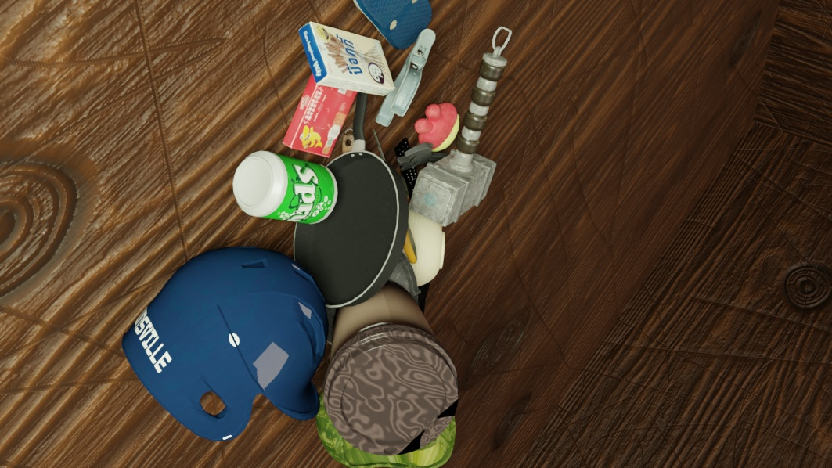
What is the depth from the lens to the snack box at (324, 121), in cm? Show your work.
Edge pixels: (332, 88), (305, 152)
Real span across the line of sight ≈ 10.0 cm
Span in the image = √((332 − 305)² + (152 − 88)²) = 69 px
Focal length ≈ 720 px
Depth = focal length × real span / span in the image = 720 × 10.0 / 69 = 104.3 cm
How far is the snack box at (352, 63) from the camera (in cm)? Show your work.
Edge pixels: (298, 29), (393, 89)
Real span across the line of sight ≈ 15.3 cm
Span in the image = √((393 − 298)² + (89 − 29)²) = 112 px
Depth = focal length × real span / span in the image = 720 × 15.3 / 112 = 98.4 cm
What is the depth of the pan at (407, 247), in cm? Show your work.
Edge pixels: (351, 128), (333, 339)
Real span across the line of sight ≈ 32.9 cm
Span in the image = √((351 − 333)² + (339 − 128)²) = 212 px
Depth = focal length × real span / span in the image = 720 × 32.9 / 212 = 111.7 cm
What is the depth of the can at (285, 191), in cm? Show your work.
Edge pixels: (233, 179), (337, 197)
Real span across the line of sight ≈ 14.6 cm
Span in the image = √((337 − 233)² + (197 − 179)²) = 106 px
Depth = focal length × real span / span in the image = 720 × 14.6 / 106 = 99.2 cm
